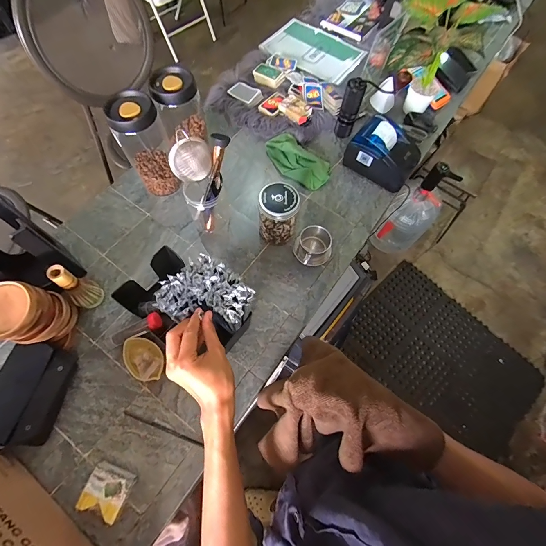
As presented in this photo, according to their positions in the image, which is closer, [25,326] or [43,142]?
[25,326]

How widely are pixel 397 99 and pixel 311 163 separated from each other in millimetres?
425

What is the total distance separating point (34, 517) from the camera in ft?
1.498

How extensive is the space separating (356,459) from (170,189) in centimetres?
72.4

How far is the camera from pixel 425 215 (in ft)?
5.029

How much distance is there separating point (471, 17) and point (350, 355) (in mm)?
1464

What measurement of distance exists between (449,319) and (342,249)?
4.494 ft

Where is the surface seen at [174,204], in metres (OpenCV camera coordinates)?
(-0.259, -0.181, 0.772)

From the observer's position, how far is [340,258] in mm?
733

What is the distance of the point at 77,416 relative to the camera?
571 millimetres

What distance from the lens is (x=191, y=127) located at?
2.452 ft

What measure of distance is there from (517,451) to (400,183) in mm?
1654

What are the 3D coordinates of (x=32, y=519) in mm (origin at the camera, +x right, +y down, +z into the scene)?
(-372, 381, 452)

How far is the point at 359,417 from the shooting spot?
0.346 metres

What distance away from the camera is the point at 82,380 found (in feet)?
1.949

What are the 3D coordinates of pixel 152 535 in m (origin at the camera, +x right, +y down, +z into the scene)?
(-0.210, 0.458, 0.511)

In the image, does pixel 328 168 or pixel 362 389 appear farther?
pixel 328 168

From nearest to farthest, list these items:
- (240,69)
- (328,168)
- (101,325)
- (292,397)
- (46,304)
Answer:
(292,397), (46,304), (101,325), (328,168), (240,69)

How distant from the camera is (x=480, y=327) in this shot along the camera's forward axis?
176.5cm

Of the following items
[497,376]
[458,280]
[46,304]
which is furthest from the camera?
[458,280]

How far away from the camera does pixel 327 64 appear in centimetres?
97.7

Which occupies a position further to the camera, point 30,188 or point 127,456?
point 30,188

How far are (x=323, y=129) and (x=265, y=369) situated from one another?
27.80 inches
